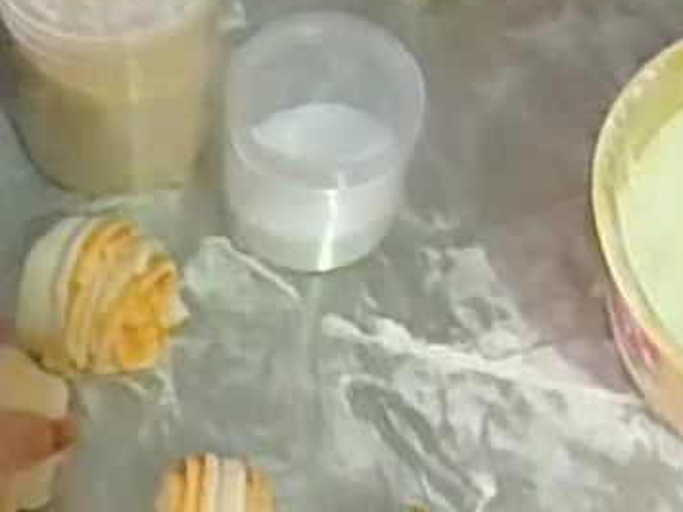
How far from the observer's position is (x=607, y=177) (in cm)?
56.7

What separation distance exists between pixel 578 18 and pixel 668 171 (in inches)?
5.26

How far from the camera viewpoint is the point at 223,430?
0.588 meters

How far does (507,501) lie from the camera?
58.8 cm

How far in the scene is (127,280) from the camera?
0.569 metres

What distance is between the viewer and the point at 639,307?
54.3 cm

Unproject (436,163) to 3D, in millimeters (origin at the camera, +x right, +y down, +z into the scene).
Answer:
(44, -44, 668)

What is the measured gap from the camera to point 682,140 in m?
0.629

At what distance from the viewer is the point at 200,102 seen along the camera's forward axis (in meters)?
0.628

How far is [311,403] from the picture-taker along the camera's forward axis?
60.0 cm

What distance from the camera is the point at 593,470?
0.601m

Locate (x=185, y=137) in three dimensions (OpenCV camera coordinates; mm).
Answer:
(-73, -56, 636)

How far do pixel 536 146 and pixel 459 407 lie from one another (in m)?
0.146

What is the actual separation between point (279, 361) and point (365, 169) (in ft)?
0.303

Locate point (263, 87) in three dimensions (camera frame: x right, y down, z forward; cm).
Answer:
(-3.4, -7.4, 59.5)
